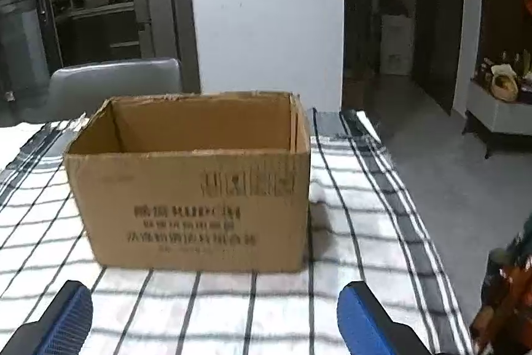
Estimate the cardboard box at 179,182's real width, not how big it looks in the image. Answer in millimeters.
The span of the cardboard box at 179,182 from edge to edge is 229 millimeters.
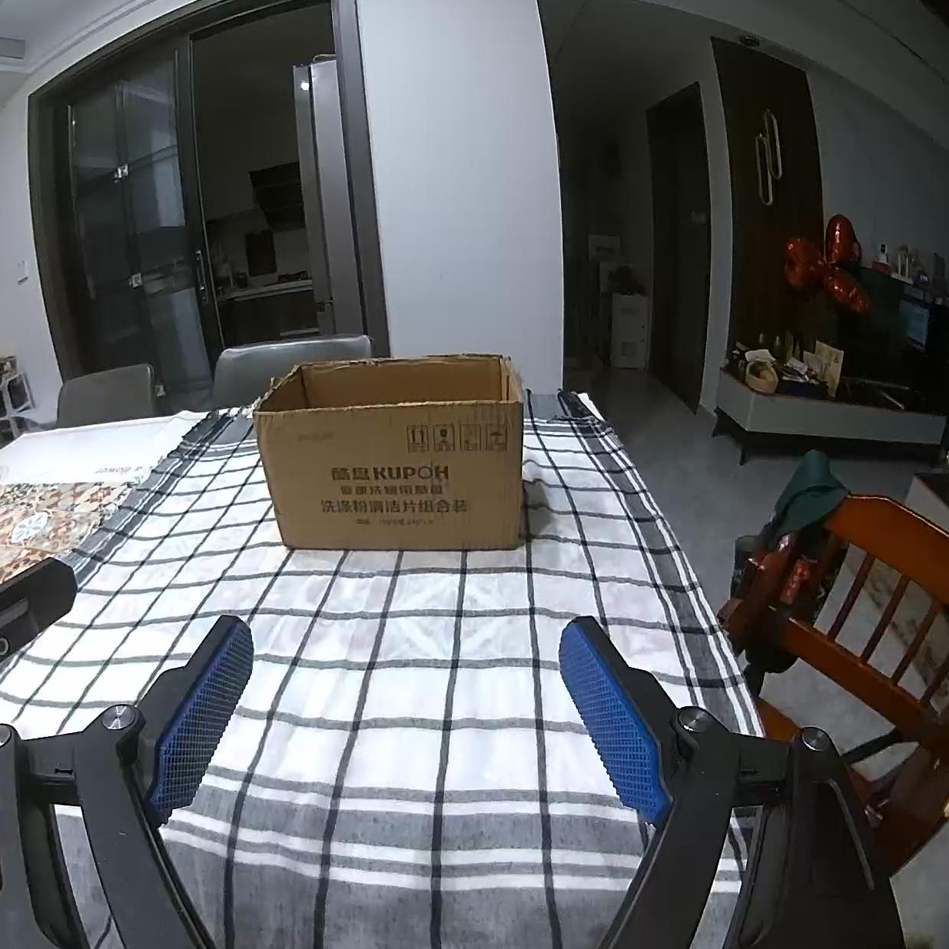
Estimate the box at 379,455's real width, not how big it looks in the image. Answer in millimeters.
The span of the box at 379,455 from edge to edge is 231 millimeters.
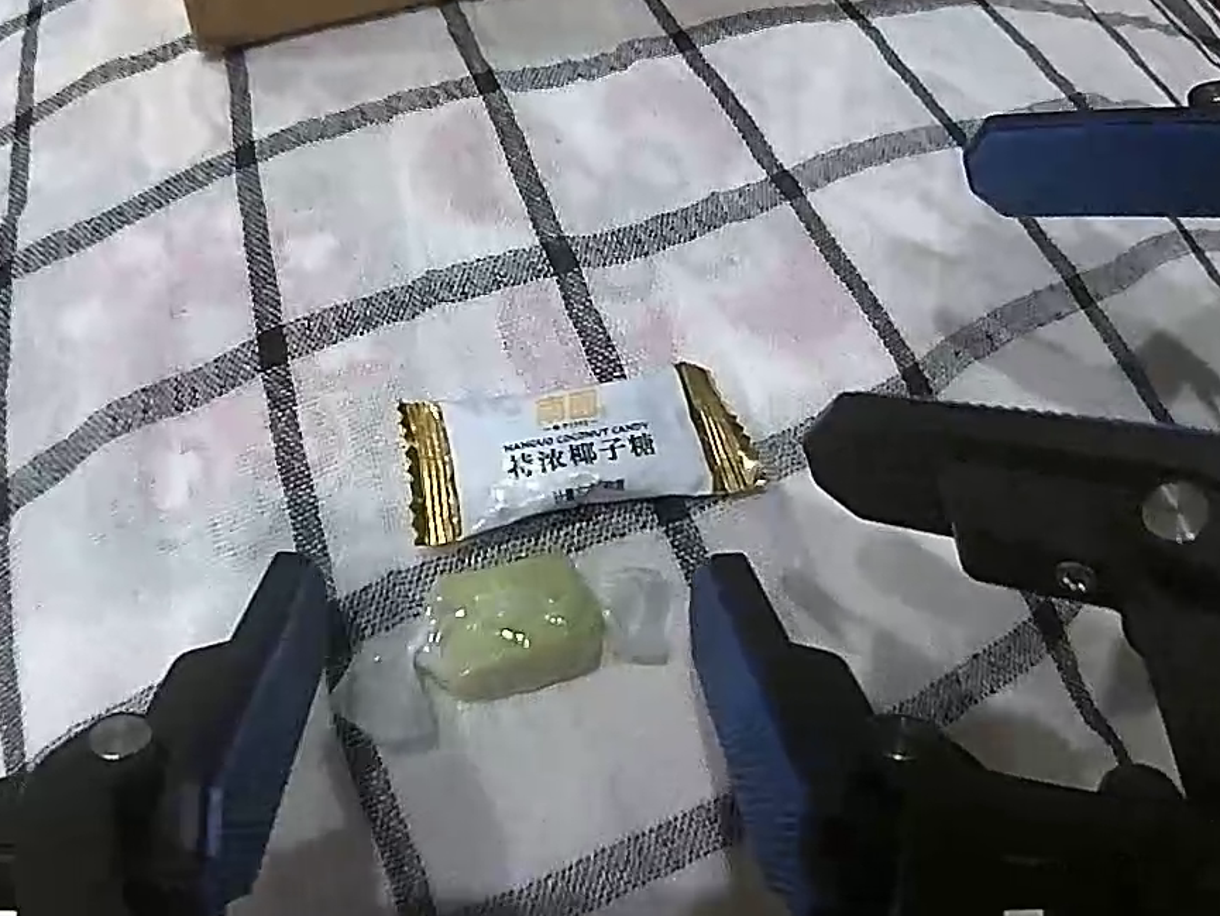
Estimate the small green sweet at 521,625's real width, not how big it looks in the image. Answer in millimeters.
The span of the small green sweet at 521,625 from edge to edge is 28 millimeters.
